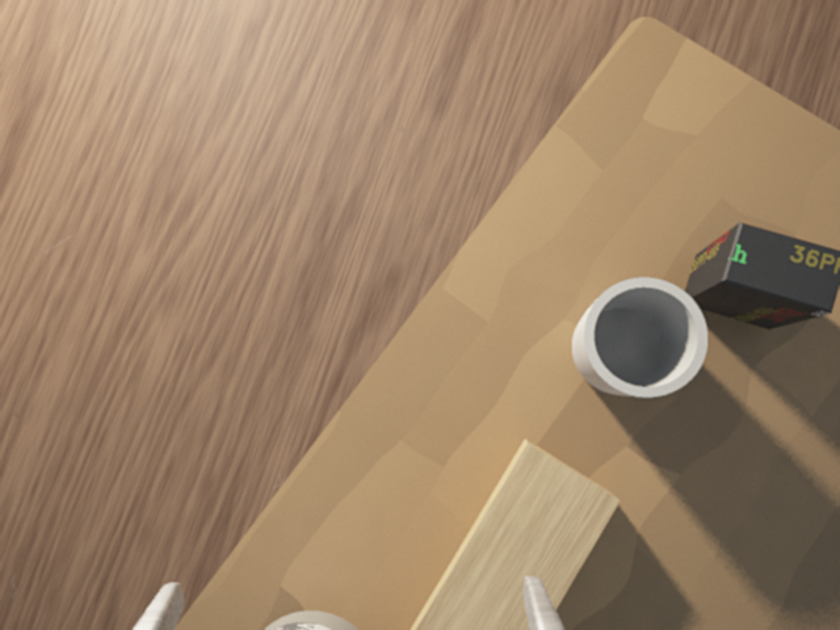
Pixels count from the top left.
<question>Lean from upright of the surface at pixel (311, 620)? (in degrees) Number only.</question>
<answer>0</answer>
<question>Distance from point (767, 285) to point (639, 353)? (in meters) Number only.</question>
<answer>0.062</answer>
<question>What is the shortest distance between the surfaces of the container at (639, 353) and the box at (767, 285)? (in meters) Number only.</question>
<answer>0.011</answer>
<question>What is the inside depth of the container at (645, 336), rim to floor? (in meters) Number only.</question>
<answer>0.046</answer>
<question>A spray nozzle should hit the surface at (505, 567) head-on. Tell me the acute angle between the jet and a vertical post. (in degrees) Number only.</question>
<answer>0</answer>
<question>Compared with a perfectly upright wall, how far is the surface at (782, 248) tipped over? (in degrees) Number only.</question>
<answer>90</answer>
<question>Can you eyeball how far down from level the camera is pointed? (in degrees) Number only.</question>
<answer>80</answer>
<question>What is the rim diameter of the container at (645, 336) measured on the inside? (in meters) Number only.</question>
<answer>0.034</answer>
